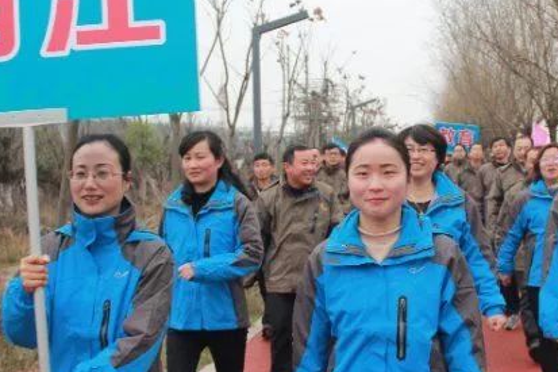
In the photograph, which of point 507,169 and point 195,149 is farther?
point 507,169

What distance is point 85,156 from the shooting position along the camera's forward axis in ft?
9.49

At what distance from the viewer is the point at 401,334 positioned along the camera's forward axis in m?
2.51

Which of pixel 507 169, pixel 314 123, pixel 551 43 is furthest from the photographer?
pixel 314 123

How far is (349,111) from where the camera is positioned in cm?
2928

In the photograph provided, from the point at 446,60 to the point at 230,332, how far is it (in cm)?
2762

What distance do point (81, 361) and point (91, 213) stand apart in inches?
19.4

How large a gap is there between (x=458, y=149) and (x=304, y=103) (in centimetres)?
889

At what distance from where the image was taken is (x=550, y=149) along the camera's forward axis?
599 cm

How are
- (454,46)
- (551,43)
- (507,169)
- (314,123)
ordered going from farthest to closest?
(454,46)
(314,123)
(551,43)
(507,169)

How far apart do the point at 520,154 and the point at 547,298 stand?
478 centimetres

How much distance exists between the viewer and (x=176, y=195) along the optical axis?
4562mm

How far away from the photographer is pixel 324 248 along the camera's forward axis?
8.82 ft

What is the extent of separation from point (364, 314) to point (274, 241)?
3429mm

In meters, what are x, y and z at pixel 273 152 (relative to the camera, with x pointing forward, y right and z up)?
(27.55, -0.16, 1.15)

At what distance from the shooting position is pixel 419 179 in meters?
4.88

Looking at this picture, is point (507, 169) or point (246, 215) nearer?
point (246, 215)

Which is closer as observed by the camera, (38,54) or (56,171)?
(38,54)

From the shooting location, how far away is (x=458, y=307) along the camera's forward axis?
259 cm

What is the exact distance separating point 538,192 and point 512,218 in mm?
709

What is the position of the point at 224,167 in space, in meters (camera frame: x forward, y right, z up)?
(4.52, -0.29, 0.11)

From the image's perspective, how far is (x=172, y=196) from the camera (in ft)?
15.1

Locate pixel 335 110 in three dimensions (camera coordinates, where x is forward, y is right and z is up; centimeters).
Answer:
(2825, 199, 265)
